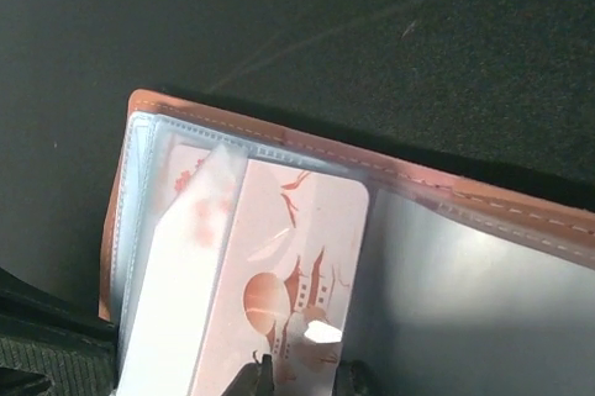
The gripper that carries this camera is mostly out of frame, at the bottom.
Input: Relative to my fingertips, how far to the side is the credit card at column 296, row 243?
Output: 0.002 metres left
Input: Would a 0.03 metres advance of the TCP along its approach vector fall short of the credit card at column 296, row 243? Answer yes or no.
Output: no
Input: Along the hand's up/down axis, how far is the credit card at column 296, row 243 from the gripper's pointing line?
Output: 0.025 metres up
